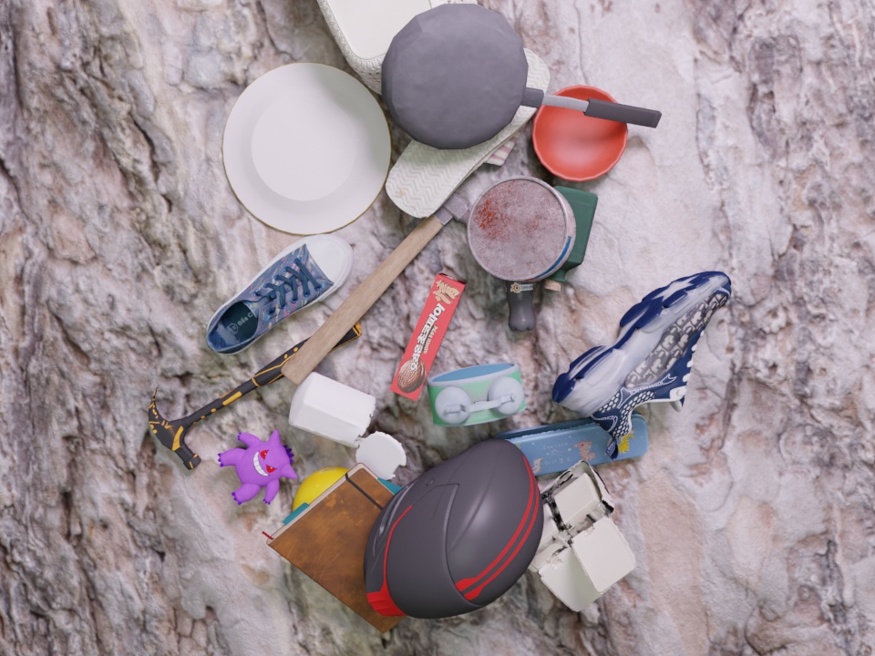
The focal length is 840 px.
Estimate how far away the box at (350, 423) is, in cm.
110.2
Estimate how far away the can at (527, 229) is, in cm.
104.9
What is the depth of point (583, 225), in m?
1.06
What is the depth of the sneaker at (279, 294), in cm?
110.8
